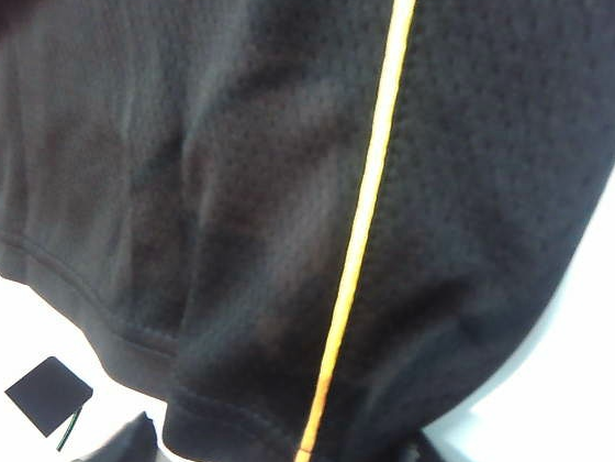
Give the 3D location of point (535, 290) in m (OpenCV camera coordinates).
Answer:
(0.038, 0.010, 0.083)

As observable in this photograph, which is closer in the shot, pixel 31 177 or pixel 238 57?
pixel 238 57

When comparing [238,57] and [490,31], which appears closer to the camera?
[490,31]

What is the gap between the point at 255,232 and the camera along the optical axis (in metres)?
0.115

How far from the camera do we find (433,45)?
0.273 feet

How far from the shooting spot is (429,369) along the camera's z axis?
9.4 centimetres

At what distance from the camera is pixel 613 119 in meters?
0.071

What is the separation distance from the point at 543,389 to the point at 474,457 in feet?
0.072

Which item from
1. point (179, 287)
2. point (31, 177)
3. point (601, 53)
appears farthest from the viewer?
point (31, 177)

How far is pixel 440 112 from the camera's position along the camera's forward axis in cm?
8.5

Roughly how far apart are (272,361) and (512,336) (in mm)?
54

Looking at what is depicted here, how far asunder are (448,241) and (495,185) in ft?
0.041

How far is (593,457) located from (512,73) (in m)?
0.065

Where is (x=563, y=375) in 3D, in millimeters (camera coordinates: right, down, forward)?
(43, 24, 83)

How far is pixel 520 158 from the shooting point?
0.261ft

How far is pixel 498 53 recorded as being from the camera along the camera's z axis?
3.07 inches

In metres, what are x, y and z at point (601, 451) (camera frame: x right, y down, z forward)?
(0.049, 0.037, 0.081)

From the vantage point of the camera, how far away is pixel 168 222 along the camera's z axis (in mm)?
142

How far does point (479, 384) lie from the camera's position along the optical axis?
91 mm

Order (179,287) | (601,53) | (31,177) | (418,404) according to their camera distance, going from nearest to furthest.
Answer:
(601,53) → (418,404) → (179,287) → (31,177)

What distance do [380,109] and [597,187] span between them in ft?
0.124
